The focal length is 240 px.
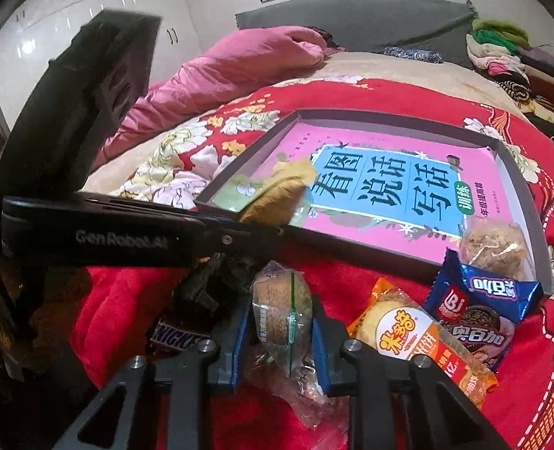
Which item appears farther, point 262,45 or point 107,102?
point 262,45

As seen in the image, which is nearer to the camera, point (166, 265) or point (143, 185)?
point (166, 265)

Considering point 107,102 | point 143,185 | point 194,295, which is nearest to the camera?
point 107,102

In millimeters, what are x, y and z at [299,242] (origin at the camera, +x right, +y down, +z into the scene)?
(15, 12, 158)

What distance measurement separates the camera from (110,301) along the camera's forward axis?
18.1 cm

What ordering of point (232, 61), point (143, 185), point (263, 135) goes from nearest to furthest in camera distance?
point (263, 135) < point (143, 185) < point (232, 61)

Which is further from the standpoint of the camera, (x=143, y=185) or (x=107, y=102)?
(x=143, y=185)

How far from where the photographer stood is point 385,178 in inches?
8.33

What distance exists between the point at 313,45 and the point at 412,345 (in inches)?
50.94

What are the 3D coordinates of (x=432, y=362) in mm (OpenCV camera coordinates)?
(55, 48, 59)

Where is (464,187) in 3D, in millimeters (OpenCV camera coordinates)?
(189, -42, 180)

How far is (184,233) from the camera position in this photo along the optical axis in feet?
0.27

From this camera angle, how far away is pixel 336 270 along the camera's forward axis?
14.3 cm

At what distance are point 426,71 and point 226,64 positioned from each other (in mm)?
818

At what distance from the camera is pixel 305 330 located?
0.303 feet

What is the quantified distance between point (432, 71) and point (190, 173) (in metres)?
1.07

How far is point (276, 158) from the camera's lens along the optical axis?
0.28m

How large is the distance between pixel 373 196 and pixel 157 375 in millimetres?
203

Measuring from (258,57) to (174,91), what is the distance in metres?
0.29

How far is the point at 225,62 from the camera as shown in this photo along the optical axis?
1.989ft

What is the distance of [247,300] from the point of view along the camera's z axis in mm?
106

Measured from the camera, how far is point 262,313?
0.316ft

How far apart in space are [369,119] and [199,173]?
25.4cm
